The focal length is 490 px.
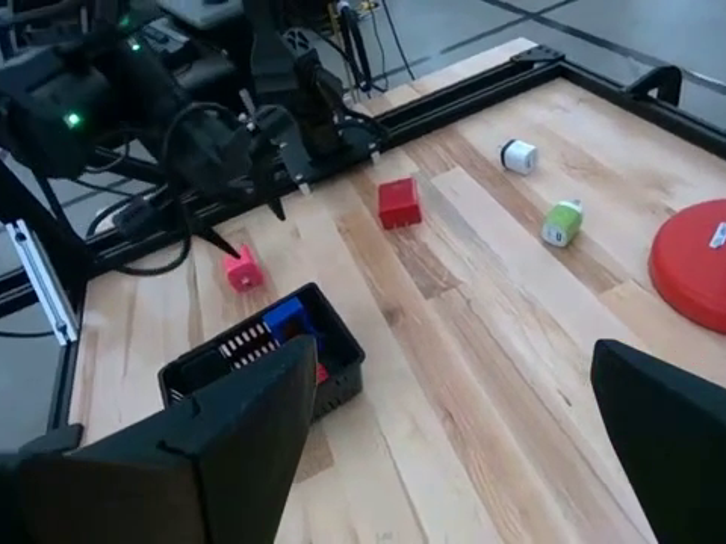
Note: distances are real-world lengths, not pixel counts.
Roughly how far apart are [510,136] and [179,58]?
0.704 m

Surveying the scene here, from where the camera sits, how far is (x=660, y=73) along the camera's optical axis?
22.91 inches

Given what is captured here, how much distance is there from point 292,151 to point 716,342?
56.4 centimetres

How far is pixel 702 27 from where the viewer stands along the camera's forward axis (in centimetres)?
257.0

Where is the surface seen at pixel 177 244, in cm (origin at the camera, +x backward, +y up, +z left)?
(-67.4, 3.7, 24.3)

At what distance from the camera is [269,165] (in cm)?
47.2

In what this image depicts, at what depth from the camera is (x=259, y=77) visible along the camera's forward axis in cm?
59.6

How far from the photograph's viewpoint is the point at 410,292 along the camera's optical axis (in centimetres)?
49.1

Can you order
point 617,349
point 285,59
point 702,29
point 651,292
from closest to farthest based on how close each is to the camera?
point 617,349 → point 651,292 → point 285,59 → point 702,29

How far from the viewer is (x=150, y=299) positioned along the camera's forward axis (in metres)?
0.605

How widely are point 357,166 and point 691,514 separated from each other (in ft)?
2.117

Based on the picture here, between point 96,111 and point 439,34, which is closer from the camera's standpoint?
point 96,111

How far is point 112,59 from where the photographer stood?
1.217 feet

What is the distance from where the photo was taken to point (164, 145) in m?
0.391

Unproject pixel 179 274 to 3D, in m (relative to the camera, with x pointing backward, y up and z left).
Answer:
(-0.626, -0.003, 0.224)

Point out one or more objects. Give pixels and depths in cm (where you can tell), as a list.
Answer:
- pink plug adapter (241, 272): 55.0 cm
- black tray (266, 355)

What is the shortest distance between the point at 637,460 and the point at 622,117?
0.632 metres

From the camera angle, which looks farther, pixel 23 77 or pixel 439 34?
pixel 439 34
